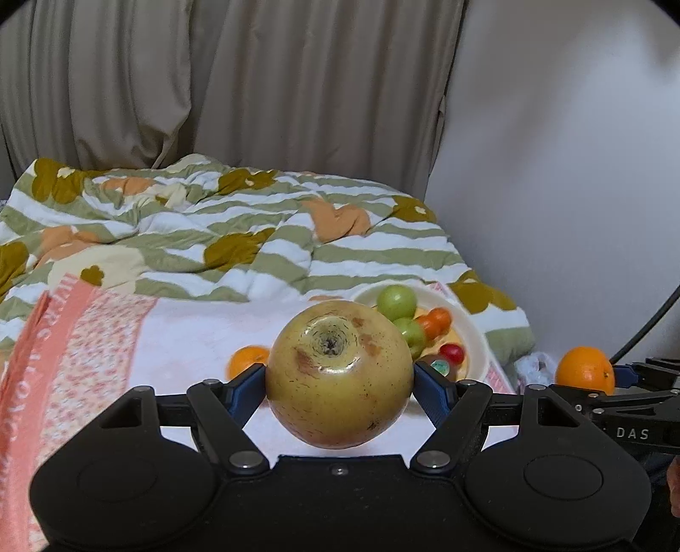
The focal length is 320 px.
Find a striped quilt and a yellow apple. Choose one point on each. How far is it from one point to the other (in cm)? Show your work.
Striped quilt: at (202, 229), depth ≈ 82.3 cm
Yellow apple: at (338, 374), depth ≈ 11.9 cm
Gap in the image plane ≈ 44.7 cm
Depth gap = 82.3 - 11.9 = 70.4 cm
Straight-line distance = √(gap in the image plane² + depth gap²) = √(44.7² + 70.4²) = 83.4 cm
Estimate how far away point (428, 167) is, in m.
1.39
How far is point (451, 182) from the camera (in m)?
1.25
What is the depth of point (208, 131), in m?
1.18
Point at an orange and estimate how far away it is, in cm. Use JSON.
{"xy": [584, 367], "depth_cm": 17.8}
